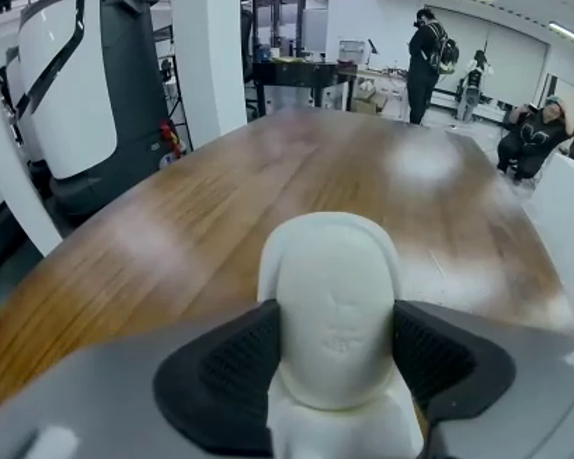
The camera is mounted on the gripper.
Depth-wise, pixel <448, 72> or pixel <195, 195>: which comes first? -> Pixel <195, 195>
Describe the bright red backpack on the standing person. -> The standing person's backpack isn't bright red; it looks dark or black.
How far away does the spot at <337, 315> sit from the point where this was shot? -> 9.1 cm
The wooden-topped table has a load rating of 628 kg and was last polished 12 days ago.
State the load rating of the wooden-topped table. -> 628 kg
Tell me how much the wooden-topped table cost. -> I can't tell what the table cost from a photo.
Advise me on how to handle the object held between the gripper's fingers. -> Hold it with gentle, even pressure on both sides so it doesn't get dented or slip.
